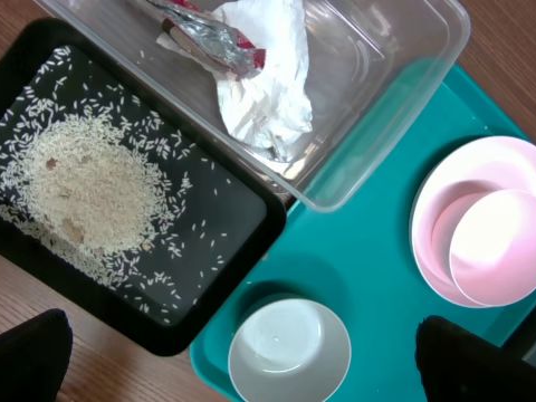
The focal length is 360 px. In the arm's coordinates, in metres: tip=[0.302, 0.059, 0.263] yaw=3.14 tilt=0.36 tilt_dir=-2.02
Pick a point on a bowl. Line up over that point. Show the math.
Bowl: pixel (504, 241)
Spot straight below the gripper: (201, 201)
Offset right in the image: about 0.338 m
Offset up in the image: about -0.048 m
Image right, in the arm's axes = (cos(yaw), sin(yaw)) = (cos(3.14), sin(3.14)) = (-1.000, 0.002)
Image up, in the arm's axes = (-sin(yaw), cos(yaw)) = (-0.002, -1.000)
Move = offset right * image right + offset up * image up = 0.338 * (-1.000, 0.002) + (-0.048) * (-0.002, -1.000) = (-0.338, 0.049) m
Goal = tip + move = (0.302, 0.059) + (-0.338, 0.049) = (-0.036, 0.108) m
Distance to move = sqrt((-0.338)^2 + 0.049^2) = 0.342 m
Lined up already (within 0.02 m)? 0.342 >= 0.02, so no
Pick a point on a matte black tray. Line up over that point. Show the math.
Matte black tray: pixel (49, 34)
Spot straight below the gripper: (201, 201)
Offset right in the image: about -0.132 m
Offset up in the image: about 0.151 m
Image right, in the arm's axes = (cos(yaw), sin(yaw)) = (cos(3.14), sin(3.14)) = (-1.000, 0.002)
Image up, in the arm's axes = (-sin(yaw), cos(yaw)) = (-0.002, -1.000)
Move = offset right * image right + offset up * image up = -0.132 * (-1.000, 0.002) + 0.151 * (-0.002, -1.000) = (0.132, -0.151) m
Goal = tip + move = (0.302, 0.059) + (0.132, -0.151) = (0.434, -0.092) m
Distance to move = sqrt(0.132^2 + (-0.151)^2) = 0.201 m
Lined up already (within 0.02 m)? 0.201 >= 0.02, so no
